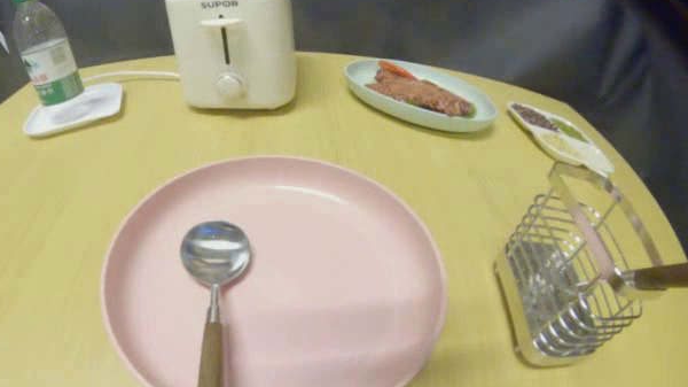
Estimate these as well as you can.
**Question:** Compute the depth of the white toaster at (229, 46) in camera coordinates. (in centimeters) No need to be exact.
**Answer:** ~35 cm

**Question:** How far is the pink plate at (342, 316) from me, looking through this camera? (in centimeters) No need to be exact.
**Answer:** ~21 cm

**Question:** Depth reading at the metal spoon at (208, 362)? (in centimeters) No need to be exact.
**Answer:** ~15 cm

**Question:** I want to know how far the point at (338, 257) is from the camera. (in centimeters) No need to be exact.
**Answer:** ~25 cm

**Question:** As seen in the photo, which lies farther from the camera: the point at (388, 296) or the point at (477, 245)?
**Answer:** the point at (477, 245)

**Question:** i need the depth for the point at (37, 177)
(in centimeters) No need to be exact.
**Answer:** ~29 cm

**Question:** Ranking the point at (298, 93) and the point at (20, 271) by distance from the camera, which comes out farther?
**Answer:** the point at (298, 93)

